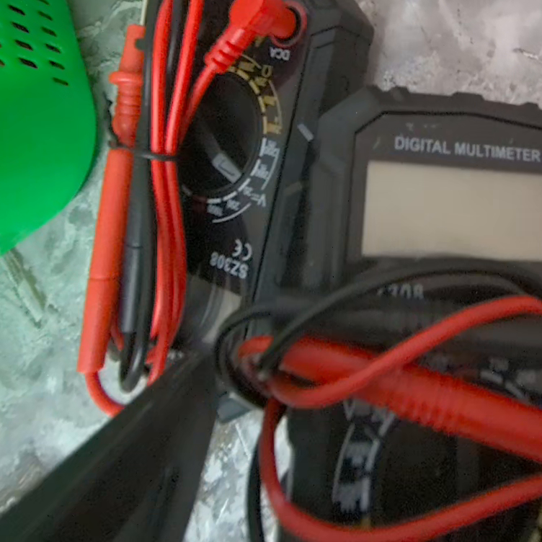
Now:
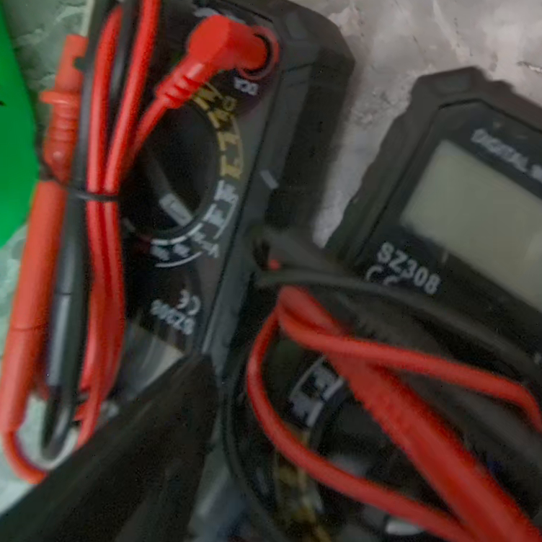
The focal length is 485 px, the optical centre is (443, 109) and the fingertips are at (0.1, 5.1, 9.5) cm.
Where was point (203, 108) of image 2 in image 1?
[244, 78]
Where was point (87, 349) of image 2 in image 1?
[155, 299]
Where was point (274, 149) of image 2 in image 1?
[308, 105]
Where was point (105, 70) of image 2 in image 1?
[162, 47]
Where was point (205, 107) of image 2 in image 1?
[246, 77]
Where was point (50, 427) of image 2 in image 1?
[126, 366]
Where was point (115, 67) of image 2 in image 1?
[170, 44]
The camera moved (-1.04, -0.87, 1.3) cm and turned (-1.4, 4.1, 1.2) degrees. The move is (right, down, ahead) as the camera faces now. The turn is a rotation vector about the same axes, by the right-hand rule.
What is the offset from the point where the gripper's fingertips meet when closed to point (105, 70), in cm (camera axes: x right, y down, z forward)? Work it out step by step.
In image 1: (162, 47)
Lens distortion: small
Corrected for the turn = (162, 47) rotated by (1.4, -4.1, -1.2) degrees = (111, 38)
Disparity in y = 38 - 70 = -32 px
Pixels from centre = 38 - 109 = -71 px
Depth = (focal length * move down - pixels from centre * move ahead) / disparity = (485 * (-0.87) - (-71) * 1.3) / (-32) = (-421.95 - (-92.3)) / (-32) = -329.65 / (-32) = 10.3 cm
Right of the camera = (x - centre x) * depth / focal length = (105 - 443) * 10.3 / 485 = -7.2 cm
Down from the camera = (y - centre y) * depth / focal length = (70 - 109) * 10.3 / 485 = -0.8 cm
From the fingertips = (right, down, depth) - fingertips = (-7.2, -0.8, 10.3) - (0.1, 5.1, 9.5) = (-7.3, -5.9, 0.8) cm
Would the fingertips close on that exact spot? no
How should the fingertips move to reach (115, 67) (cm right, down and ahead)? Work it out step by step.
In image 1: (170, 44)
Lens distortion: small
Corrected for the turn = (170, 44) rotated by (1.4, -4.1, -1.2) degrees = (120, 35)
Disparity in y = 35 - 67 = -32 px
Pixels from centre = 35 - 109 = -74 px
Depth = (focal length * move down - pixels from centre * move ahead) / disparity = (485 * (-0.87) - (-74) * 1.3) / (-32) = (-421.95 - (-96.2)) / (-32) = -325.75 / (-32) = 10.2 cm
Right of the camera = (x - centre x) * depth / focal length = (115 - 443) * 10.2 / 485 = -6.9 cm
Down from the camera = (y - centre y) * depth / focal length = (67 - 109) * 10.2 / 485 = -0.9 cm
From the fingertips = (right, down, depth) - fingertips = (-6.9, -0.9, 10.2) - (0.1, 5.1, 9.5) = (-7.0, -6.0, 0.7) cm
Would the fingertips close on that exact spot? no
